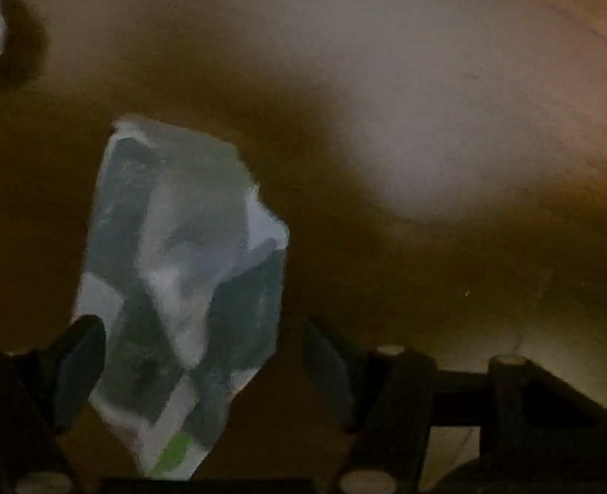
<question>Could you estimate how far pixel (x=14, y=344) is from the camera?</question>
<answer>0.199 m</answer>
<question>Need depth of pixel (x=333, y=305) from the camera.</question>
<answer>0.199 m</answer>
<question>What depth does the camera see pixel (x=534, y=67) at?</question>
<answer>0.183 m</answer>
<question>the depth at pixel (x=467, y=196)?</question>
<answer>0.192 m</answer>
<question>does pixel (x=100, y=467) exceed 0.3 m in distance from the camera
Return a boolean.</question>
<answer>False</answer>
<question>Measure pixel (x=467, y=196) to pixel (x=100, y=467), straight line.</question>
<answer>0.188 m</answer>
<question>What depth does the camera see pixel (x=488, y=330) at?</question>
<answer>0.206 m</answer>
